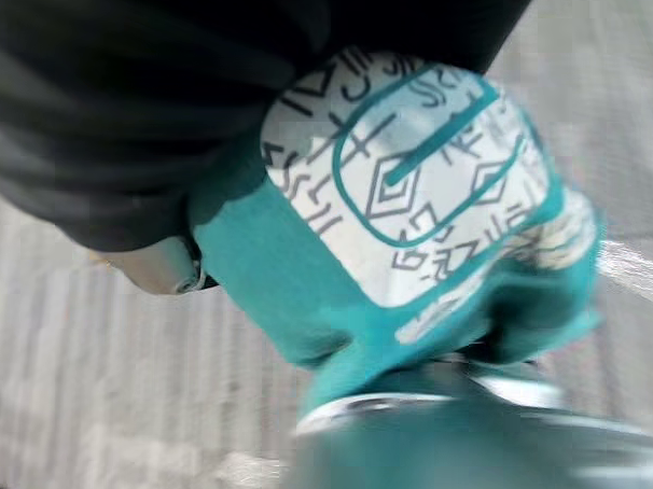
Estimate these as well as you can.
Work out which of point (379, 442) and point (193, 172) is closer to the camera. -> point (193, 172)
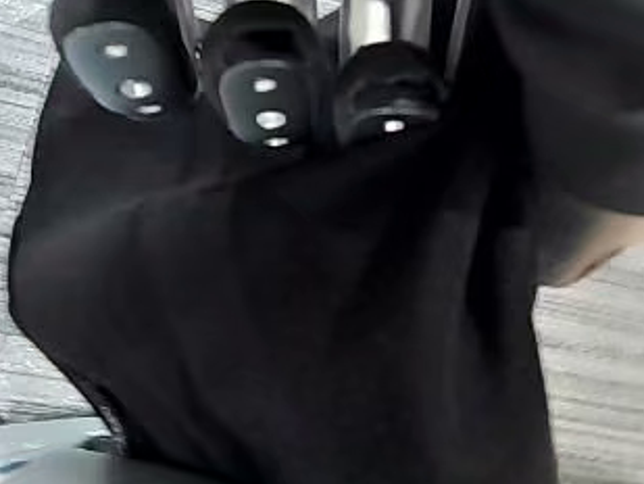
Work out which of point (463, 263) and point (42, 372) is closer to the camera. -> point (463, 263)
